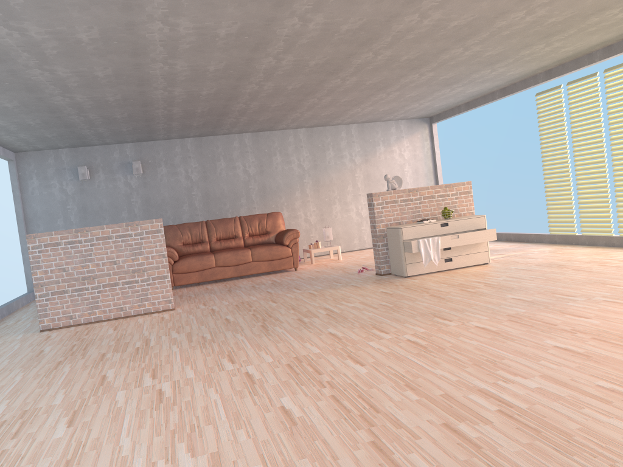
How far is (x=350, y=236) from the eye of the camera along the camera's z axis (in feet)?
34.6

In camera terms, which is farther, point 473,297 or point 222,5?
point 473,297

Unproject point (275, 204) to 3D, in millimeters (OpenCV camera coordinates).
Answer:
(-681, -555, 10157)

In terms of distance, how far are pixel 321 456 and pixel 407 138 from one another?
9337 mm

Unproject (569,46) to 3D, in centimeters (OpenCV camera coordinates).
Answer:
(302, -219, 632)

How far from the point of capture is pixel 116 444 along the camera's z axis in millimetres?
2519

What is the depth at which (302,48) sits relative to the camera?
5.09 metres

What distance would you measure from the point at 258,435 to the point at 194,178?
782 cm

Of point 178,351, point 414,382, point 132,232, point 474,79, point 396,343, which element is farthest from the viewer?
point 474,79

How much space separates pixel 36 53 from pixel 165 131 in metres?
4.38

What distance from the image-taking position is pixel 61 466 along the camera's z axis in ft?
7.72

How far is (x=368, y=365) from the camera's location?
3233 mm

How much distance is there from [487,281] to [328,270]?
2989 mm

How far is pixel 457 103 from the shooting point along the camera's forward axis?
952 centimetres

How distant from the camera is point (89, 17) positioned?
12.2 ft

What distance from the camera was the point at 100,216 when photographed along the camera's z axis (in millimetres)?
9358

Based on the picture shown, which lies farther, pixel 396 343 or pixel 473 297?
pixel 473 297

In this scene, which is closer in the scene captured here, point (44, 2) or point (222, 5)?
point (44, 2)

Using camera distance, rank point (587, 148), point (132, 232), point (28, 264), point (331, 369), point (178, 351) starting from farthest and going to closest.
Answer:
point (28, 264), point (587, 148), point (132, 232), point (178, 351), point (331, 369)

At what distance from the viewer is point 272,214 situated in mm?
9190

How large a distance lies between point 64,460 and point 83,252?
12.6 ft

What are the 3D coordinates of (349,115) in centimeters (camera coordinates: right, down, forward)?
(67, -206, 945)

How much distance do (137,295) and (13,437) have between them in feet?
10.9
